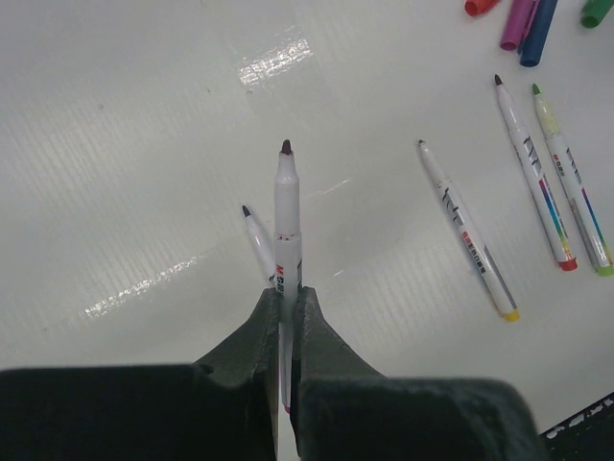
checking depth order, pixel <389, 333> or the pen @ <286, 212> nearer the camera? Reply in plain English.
Looks like the pen @ <286, 212>.

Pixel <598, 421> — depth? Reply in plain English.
Roughly 25.5 cm from the viewpoint.

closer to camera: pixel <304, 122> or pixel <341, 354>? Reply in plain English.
Pixel <341, 354>, I think.

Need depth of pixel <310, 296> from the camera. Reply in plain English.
Its depth is about 14.1 cm.

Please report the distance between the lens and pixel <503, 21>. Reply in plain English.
23.4 cm, roughly.

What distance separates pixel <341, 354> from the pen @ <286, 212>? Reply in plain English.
About 5.2 cm apart.

